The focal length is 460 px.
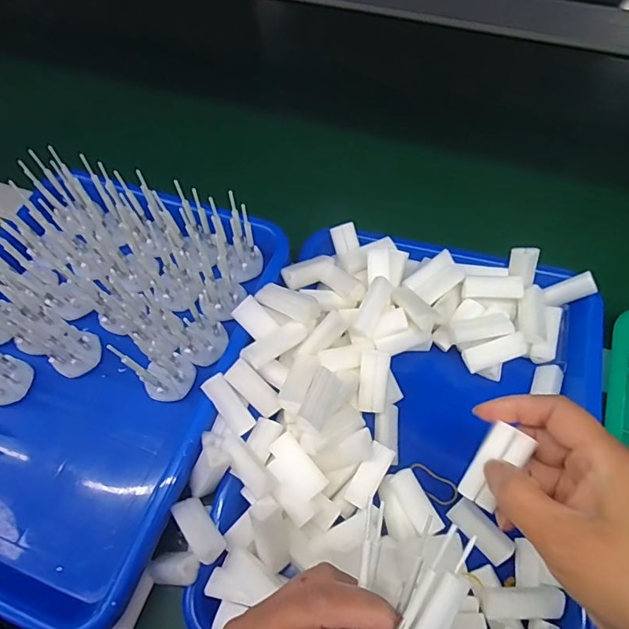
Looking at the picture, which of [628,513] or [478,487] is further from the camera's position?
[478,487]

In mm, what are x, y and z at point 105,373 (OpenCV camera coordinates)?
(-169, 49, 371)

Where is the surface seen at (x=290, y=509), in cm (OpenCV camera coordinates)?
(-1.6, 12.9, 29.3)

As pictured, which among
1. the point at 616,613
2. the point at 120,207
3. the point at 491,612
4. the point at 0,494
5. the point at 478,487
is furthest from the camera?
the point at 120,207

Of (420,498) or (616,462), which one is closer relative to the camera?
(616,462)

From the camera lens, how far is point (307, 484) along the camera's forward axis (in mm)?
294

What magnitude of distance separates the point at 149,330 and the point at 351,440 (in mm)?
180

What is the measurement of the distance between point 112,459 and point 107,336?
3.99 inches

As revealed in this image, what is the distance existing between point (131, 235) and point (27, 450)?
19.1 cm

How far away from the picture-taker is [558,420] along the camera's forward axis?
22.9 cm

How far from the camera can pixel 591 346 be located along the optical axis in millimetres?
357

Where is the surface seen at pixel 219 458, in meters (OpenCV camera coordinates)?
(-0.063, 0.096, 0.297)

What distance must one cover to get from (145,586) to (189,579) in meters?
0.044

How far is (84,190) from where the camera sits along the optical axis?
1.316ft

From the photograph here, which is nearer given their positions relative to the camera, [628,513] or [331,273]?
[628,513]

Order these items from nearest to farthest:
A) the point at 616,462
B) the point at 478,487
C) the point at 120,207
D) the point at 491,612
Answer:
the point at 616,462 → the point at 478,487 → the point at 491,612 → the point at 120,207

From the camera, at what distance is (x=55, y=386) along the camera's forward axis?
0.368 meters

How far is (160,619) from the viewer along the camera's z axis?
306 millimetres

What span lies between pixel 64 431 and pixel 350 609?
27.0 centimetres

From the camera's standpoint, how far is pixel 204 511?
0.306m

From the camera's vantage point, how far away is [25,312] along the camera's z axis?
1.242 feet

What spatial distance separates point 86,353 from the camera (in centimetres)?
37.1

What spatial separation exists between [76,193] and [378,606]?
0.393m
